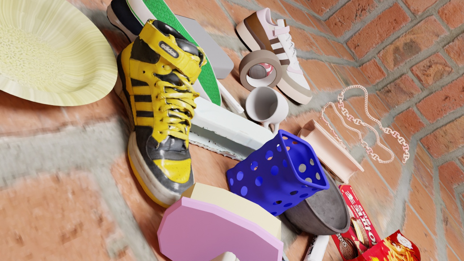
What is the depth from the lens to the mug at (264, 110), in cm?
68.8
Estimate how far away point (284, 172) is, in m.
0.445
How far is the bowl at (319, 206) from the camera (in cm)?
57.3
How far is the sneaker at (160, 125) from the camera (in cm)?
40.9
